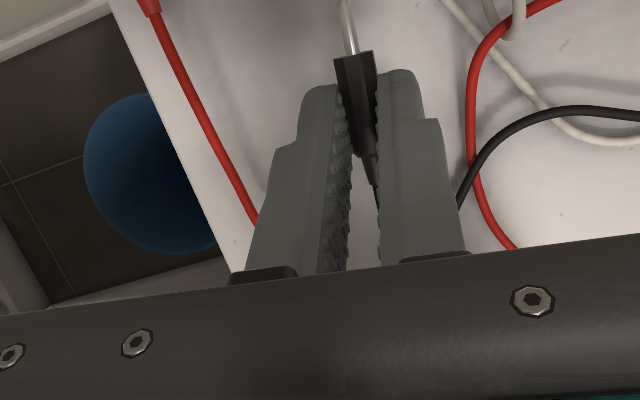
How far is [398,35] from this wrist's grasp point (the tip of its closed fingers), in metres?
0.049

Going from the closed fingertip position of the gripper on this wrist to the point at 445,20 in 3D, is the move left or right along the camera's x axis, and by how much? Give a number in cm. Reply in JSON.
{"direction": "right", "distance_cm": 3.1}

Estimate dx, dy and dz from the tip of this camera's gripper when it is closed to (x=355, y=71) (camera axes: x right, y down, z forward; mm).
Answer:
(-3, -8, -11)

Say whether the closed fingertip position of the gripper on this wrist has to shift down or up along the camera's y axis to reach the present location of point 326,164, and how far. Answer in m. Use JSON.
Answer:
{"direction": "down", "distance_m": 0.019}

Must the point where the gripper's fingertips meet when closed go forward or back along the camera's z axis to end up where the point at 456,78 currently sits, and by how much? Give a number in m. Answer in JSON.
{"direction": "forward", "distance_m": 0.036}

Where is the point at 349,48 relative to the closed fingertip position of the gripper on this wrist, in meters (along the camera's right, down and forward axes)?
(-0.005, -0.015, -0.009)

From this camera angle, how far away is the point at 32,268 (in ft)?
3.916

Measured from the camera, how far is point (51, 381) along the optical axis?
2.66 inches

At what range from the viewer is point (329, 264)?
99 mm

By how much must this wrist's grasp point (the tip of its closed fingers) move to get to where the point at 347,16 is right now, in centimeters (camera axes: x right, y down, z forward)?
(-0.6, -2.3, -1.2)

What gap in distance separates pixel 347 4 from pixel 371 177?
0.160ft

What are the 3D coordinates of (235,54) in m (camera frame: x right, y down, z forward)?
(-0.032, -0.055, 0.195)

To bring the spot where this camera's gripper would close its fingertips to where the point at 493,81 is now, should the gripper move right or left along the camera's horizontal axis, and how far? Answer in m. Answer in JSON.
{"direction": "right", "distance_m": 0.050}

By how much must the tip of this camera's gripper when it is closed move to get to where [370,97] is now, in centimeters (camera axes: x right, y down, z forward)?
(0.1, -0.1, -0.8)

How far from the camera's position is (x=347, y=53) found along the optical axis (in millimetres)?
142

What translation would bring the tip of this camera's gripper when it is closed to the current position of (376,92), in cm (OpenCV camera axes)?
(0.2, -0.2, -1.4)

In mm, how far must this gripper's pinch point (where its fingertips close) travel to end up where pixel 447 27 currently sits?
56

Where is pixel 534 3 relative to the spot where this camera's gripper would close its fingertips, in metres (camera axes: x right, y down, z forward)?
(0.050, -0.031, 0.001)
